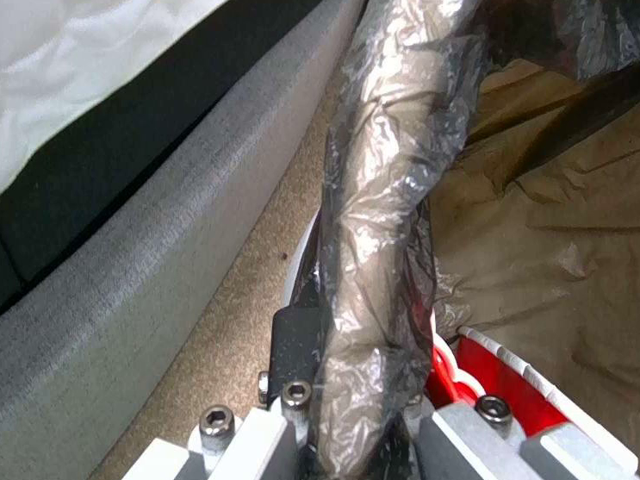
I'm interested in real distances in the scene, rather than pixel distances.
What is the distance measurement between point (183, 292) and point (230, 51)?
187 millimetres

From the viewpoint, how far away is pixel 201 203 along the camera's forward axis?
38.9 cm

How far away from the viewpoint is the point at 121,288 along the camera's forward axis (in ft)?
1.073

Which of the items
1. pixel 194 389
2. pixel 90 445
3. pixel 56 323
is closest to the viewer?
pixel 56 323

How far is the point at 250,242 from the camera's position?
57.7 cm

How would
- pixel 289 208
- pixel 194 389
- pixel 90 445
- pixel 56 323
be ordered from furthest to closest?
pixel 289 208 → pixel 194 389 → pixel 90 445 → pixel 56 323

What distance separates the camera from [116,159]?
1.075 ft

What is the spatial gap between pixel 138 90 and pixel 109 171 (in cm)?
5.3

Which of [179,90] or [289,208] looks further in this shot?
[289,208]

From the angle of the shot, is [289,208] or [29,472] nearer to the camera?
[29,472]

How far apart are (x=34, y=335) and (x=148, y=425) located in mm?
189

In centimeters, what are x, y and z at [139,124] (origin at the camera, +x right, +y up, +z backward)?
(-14.7, 7.0, -33.5)

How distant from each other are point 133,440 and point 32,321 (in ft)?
0.615

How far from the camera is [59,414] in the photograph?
1.033 feet

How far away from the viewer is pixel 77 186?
30.0cm

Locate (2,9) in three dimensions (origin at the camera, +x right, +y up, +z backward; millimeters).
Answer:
(-133, 72, -169)

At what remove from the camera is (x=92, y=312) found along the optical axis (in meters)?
0.311

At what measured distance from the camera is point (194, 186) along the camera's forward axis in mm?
390

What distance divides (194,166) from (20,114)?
0.644ft

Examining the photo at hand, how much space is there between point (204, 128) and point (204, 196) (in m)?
0.059

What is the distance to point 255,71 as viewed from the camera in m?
0.477

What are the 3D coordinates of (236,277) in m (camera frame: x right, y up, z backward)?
(-0.111, -0.037, -0.548)
